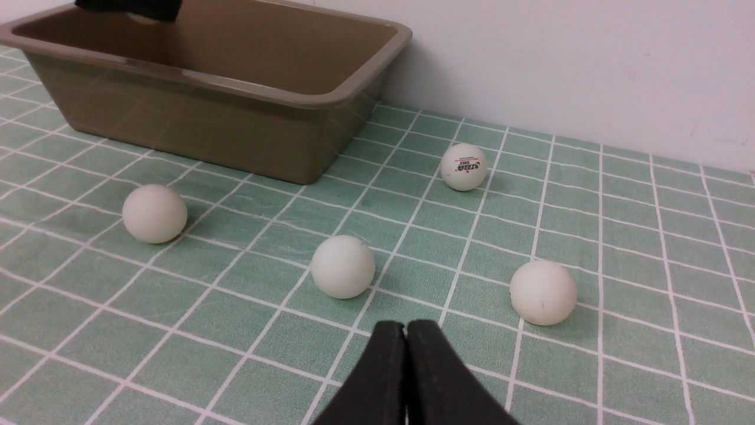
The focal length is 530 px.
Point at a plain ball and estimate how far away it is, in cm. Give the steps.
Position in the image: (542, 292)
Endpoints: (524, 264), (562, 321)
Size in the image = sqrt((562 - 524)**2 + (321 - 264)**2) = 69 px
True size ~ 4.1 cm
Depth = focal length * true size / size in the image = 530 * 4.1 / 69 = 31.5 cm
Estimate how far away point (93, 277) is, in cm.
34.3
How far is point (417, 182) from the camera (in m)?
0.473
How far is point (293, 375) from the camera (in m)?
0.295
